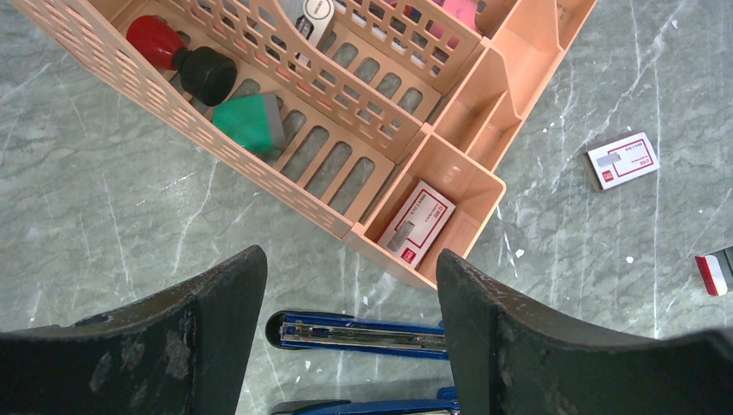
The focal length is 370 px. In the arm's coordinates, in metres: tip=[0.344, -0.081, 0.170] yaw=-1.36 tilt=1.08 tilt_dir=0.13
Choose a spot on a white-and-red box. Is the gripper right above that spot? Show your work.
White-and-red box: at (423, 215)
Where the gripper would land: (328, 267)
Offset right in the image ≈ 0.076 m
Offset up in the image ≈ 0.042 m
Image right, in the arm's axes = (cos(yaw), sin(yaw)) = (cos(-1.36), sin(-1.36)) = (0.209, -0.978)
Image up, in the arm's axes = (-sin(yaw), cos(yaw)) = (0.978, 0.209)
Move = offset right * image right + offset up * image up = 0.076 * (0.209, -0.978) + 0.042 * (0.978, 0.209) = (0.057, -0.066) m
Goal = tip + move = (0.344, -0.081) + (0.057, -0.066) = (0.401, -0.147) m
Length of the move = sqrt(0.057^2 + (-0.066)^2) = 0.087 m
Lined up (within 0.02 m)? 0.087 >= 0.02, so no
